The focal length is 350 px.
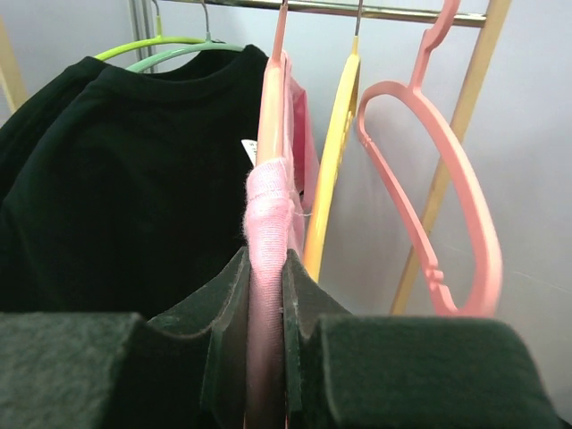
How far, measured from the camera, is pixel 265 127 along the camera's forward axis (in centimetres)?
15.5

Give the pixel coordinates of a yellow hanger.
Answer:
[335, 134]

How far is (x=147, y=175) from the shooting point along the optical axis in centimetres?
32.8

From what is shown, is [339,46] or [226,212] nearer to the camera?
[226,212]

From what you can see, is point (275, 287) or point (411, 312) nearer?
point (275, 287)

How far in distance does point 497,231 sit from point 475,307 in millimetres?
385

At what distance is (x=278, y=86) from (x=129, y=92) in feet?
0.571

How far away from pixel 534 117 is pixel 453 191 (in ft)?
0.462

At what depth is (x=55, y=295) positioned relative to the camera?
1.045ft

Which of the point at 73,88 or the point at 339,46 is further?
the point at 339,46

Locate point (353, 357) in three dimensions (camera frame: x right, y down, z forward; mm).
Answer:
(6, 13, 32)

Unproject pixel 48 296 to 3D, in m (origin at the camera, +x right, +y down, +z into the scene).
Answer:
(-0.216, 0.078, 0.317)

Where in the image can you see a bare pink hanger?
(447, 188)

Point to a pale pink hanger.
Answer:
[270,99]

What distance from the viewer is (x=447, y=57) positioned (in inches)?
18.17

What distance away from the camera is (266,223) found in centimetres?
12.6

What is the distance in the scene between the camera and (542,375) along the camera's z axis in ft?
1.864

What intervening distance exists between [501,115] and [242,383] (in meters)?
0.496

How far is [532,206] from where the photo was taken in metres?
0.476

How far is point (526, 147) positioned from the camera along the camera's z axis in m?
0.452
